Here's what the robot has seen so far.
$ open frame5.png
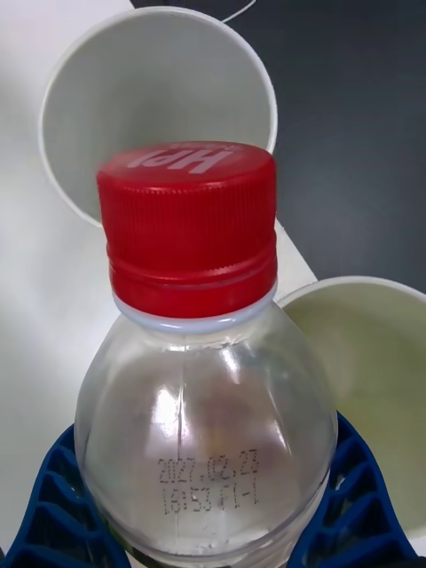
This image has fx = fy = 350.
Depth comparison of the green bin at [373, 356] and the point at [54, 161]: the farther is the green bin at [373, 356].
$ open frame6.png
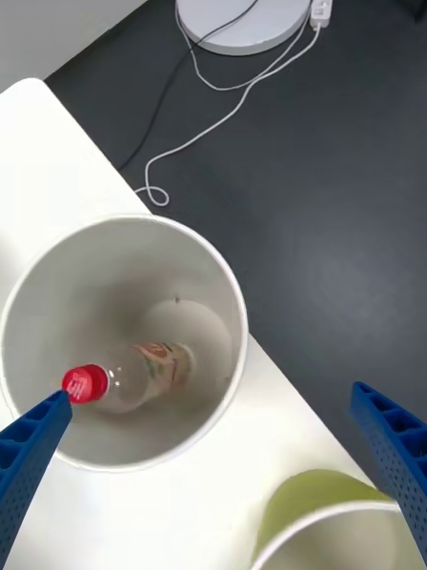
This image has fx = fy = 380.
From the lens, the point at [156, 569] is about 0.462 metres away.
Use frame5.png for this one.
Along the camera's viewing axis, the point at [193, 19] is 0.299 metres out.
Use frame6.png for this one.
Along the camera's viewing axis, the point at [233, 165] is 1.448 metres out.
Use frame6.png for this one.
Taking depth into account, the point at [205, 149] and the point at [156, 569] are 1.355 metres apart.
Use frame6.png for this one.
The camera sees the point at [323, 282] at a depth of 1.290 metres.
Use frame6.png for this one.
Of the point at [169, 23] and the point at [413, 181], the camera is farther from the point at [169, 23].
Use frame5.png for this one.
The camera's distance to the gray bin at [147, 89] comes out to 0.383 metres.
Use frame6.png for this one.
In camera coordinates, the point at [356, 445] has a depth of 1.144 metres.
